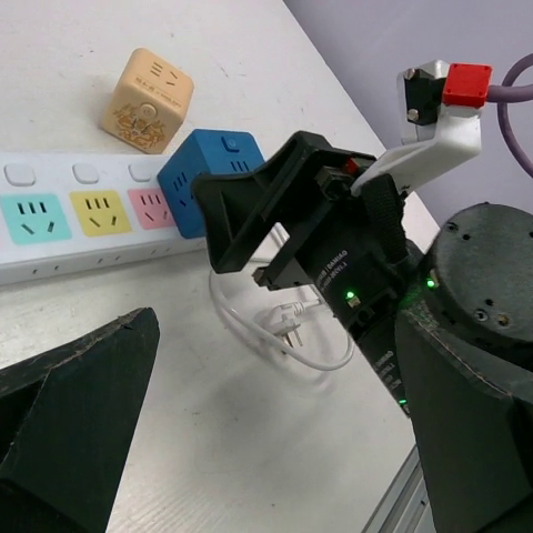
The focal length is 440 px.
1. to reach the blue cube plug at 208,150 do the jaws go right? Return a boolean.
false
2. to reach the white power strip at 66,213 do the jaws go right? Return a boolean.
false
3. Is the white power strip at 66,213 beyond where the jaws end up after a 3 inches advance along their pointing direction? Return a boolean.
true
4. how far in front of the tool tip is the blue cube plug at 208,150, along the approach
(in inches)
I'd say 6.9 inches.
